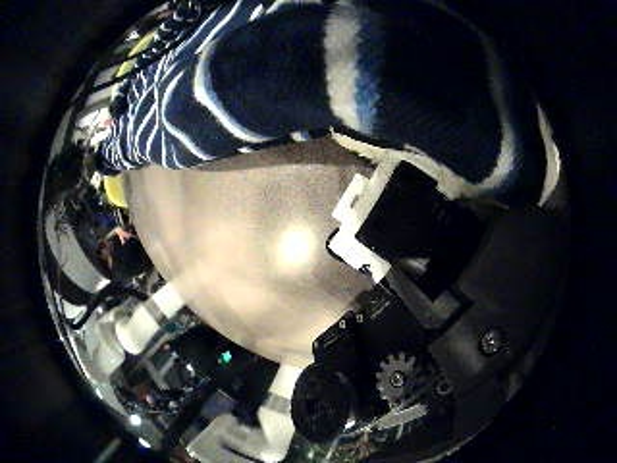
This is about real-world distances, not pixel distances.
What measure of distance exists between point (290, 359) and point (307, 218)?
24.4cm

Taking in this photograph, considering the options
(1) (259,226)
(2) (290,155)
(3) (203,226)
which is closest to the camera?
(2) (290,155)

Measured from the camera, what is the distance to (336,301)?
0.089 meters

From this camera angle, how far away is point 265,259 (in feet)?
0.305

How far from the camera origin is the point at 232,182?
7.7cm

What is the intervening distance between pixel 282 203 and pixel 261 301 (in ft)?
0.315

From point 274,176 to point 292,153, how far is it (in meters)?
0.014

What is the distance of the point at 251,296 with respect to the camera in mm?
121

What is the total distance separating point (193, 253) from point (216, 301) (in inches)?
3.14

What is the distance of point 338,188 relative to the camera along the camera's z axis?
0.061 meters

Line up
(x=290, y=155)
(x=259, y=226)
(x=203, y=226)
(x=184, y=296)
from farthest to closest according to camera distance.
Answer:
(x=184, y=296) > (x=203, y=226) > (x=259, y=226) > (x=290, y=155)

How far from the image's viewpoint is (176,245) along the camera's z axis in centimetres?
14.3

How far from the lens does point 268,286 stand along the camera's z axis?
105mm

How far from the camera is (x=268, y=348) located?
0.182 metres

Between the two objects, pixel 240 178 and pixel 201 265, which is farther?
pixel 201 265

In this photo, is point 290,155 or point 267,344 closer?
point 290,155

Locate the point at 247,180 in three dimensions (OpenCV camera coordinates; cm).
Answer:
(-3.0, -2.5, 7.3)

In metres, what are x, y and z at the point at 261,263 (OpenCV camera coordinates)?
(-0.029, 0.024, 0.096)

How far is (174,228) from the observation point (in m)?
0.127

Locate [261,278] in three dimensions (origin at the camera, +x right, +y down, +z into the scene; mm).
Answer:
(-32, 39, 104)

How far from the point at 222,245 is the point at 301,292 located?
0.069 m

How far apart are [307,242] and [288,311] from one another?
0.074 metres
